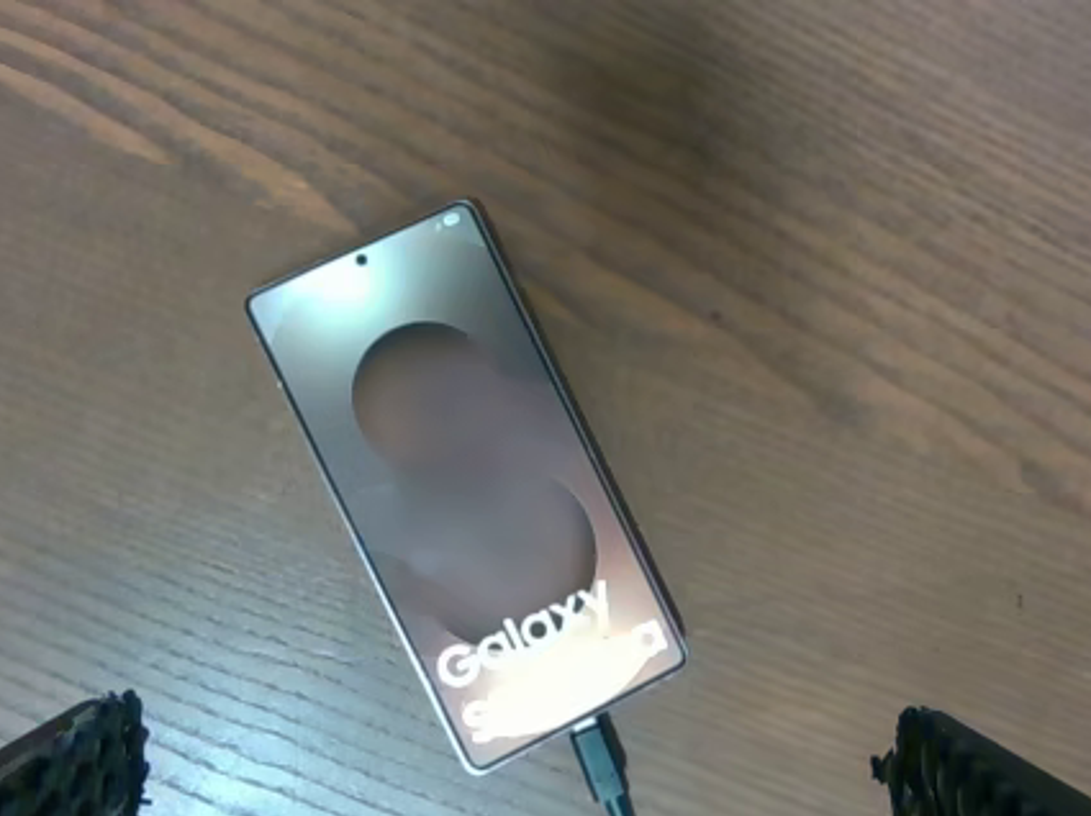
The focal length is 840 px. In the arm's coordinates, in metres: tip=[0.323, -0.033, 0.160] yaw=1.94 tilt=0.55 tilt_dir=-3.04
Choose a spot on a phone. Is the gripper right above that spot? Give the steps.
Phone: pixel (524, 599)
Where the gripper would land: (445, 610)
Offset right in the image ≈ 0.024 m
Offset up in the image ≈ 0.004 m
Image right, in the arm's axes = (cos(yaw), sin(yaw)) = (cos(1.94), sin(1.94)) = (-0.361, 0.933)
Image up, in the arm's axes = (-sin(yaw), cos(yaw)) = (-0.933, -0.361)
Move = offset right × image right + offset up × image up = 0.024 × (-0.361, 0.933) + 0.004 × (-0.933, -0.361) = (-0.012, 0.021) m
New position = tip + move = (0.323, -0.033) + (-0.012, 0.021) = (0.311, -0.012) m
Distance to move = √((-0.012)² + 0.021²) = 0.024 m
Lined up (within 0.02 m)? 0.024 ≥ 0.02, so no
